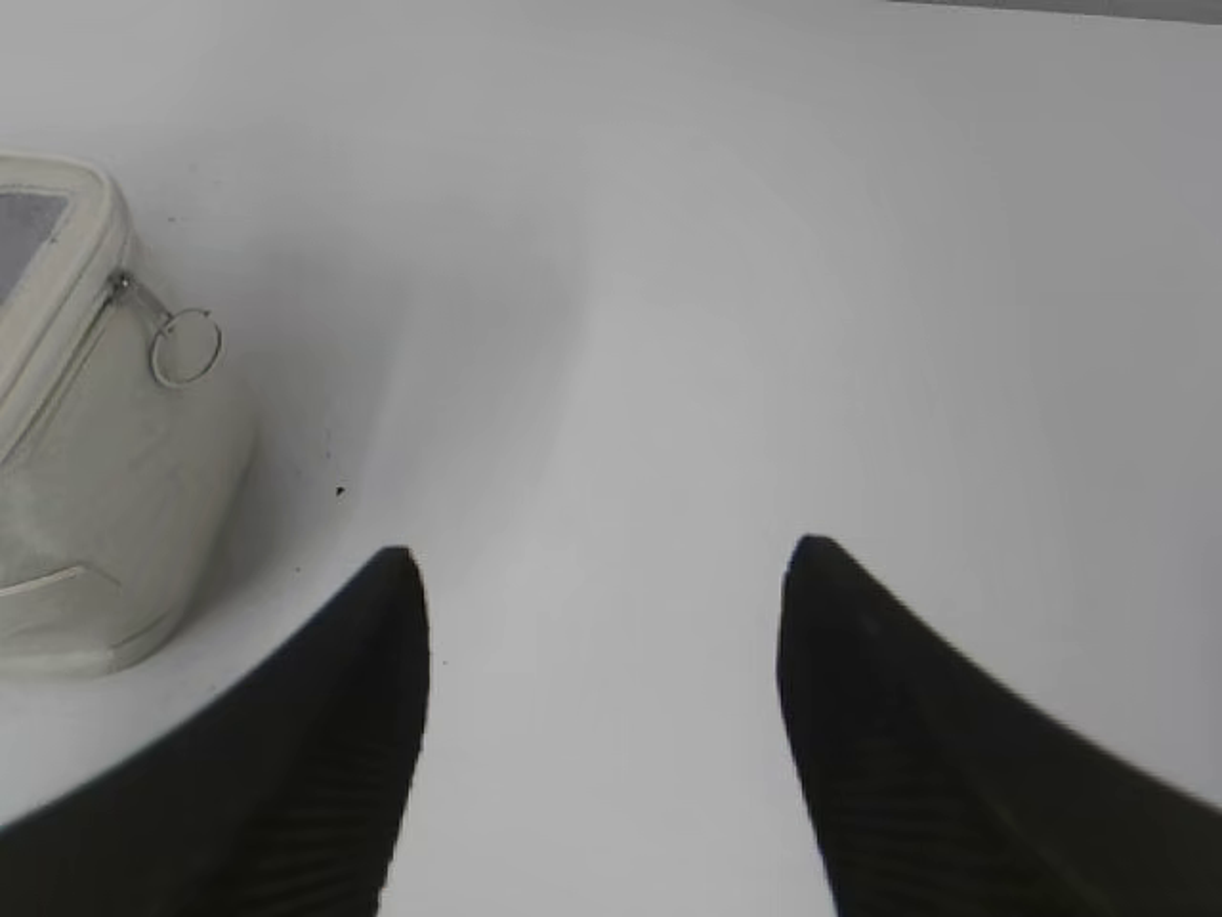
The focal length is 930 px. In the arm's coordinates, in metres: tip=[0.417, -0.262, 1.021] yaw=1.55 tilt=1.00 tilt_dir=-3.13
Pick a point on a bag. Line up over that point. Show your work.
Bag: pixel (125, 419)
Where the gripper would land: (632, 873)
Error right in the image: about -0.161 m
Error up in the image: about 0.128 m
Image right, in the arm's axes = (cos(yaw), sin(yaw)) = (cos(1.55), sin(1.55)) = (0.021, 1.000)
Image up, in the arm's axes = (-sin(yaw), cos(yaw)) = (-1.000, 0.021)
Move = error right * image right + error up * image up = -0.161 * (0.021, 1.000) + 0.128 * (-1.000, 0.021) = (-0.131, -0.158) m
Target = tip + move = (0.417, -0.262) + (-0.131, -0.158) = (0.286, -0.420) m
Length of the move = sqrt((-0.131)^2 + (-0.158)^2) = 0.205 m
Lined up to begin with (within 0.02 m)? 0.205 >= 0.02, so no
